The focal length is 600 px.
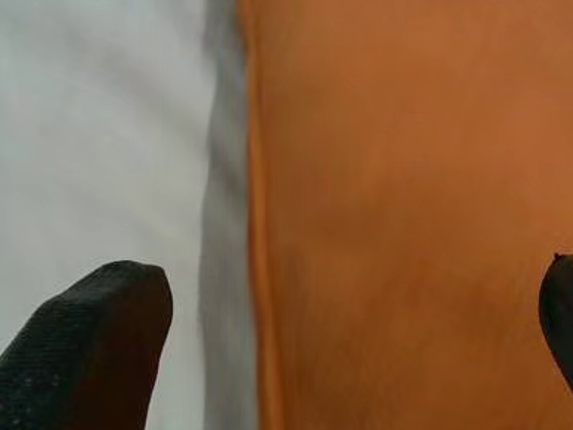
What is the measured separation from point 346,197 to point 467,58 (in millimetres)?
74

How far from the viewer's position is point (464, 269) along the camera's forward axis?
0.171 m

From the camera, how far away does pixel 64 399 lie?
63 mm

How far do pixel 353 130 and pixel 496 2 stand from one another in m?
0.090

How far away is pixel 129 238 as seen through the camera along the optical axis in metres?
0.240

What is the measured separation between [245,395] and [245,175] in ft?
0.331

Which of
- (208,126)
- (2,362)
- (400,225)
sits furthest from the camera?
(208,126)

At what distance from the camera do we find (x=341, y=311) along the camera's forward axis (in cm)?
18.4

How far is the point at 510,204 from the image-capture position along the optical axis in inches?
7.13

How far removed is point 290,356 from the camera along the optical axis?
194 mm

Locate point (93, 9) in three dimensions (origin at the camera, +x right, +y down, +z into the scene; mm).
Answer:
(-93, -100, 297)

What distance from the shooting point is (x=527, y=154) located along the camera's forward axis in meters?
0.193

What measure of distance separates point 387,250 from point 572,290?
0.095 m

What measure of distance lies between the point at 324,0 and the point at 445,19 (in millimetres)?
55

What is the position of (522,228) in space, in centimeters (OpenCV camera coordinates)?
(7.1, 0.4, 17.5)

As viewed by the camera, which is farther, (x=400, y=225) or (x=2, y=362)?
(x=400, y=225)

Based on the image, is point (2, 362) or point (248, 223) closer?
point (2, 362)

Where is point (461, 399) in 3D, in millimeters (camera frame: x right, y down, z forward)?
(45, 48, 150)

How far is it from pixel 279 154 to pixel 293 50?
0.166 feet

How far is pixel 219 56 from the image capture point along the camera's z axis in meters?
0.308

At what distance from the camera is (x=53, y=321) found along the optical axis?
75 mm

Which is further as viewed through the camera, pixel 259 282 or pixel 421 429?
pixel 259 282

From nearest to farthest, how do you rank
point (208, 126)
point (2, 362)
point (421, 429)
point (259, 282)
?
point (2, 362), point (421, 429), point (259, 282), point (208, 126)
